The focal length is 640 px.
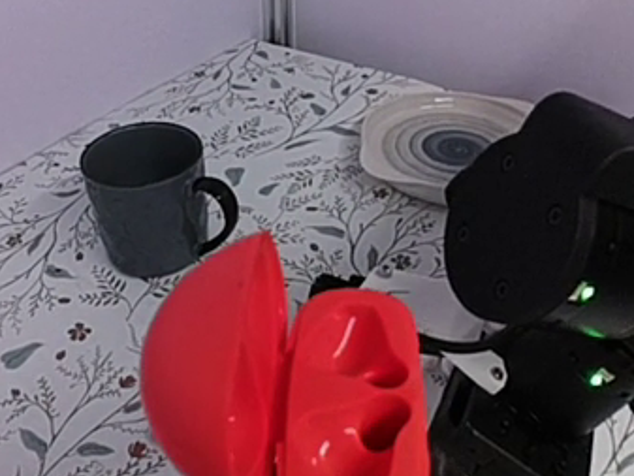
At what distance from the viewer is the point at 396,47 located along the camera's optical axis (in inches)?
31.04

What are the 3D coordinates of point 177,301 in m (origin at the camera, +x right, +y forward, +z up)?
(-0.020, 0.090, -0.009)

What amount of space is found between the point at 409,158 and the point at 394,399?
0.506m

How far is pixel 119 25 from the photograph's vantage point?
2.105 feet

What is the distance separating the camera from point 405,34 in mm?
769

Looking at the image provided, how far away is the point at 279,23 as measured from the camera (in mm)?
852

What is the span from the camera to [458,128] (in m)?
0.627

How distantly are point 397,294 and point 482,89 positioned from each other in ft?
1.282

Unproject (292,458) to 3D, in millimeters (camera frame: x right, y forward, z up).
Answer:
(-3, 84, -30)

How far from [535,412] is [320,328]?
18.0 cm

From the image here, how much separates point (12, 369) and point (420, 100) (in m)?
0.469

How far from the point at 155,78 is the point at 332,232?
340mm

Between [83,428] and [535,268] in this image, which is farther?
[83,428]

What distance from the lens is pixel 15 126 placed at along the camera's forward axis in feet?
1.901

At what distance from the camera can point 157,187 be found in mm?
415

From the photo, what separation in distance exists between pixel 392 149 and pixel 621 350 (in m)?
0.398

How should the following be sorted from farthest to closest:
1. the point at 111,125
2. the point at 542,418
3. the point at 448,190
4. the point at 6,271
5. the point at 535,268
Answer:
the point at 111,125 > the point at 6,271 > the point at 542,418 > the point at 448,190 > the point at 535,268

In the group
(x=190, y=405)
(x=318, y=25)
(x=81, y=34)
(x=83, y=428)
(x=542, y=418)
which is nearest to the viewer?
(x=190, y=405)

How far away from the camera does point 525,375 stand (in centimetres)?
25.1

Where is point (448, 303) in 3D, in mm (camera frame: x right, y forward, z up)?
(93, 452, -48)

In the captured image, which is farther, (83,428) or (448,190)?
(83,428)

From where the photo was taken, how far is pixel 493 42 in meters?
0.706

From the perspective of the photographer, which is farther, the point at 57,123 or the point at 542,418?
the point at 57,123
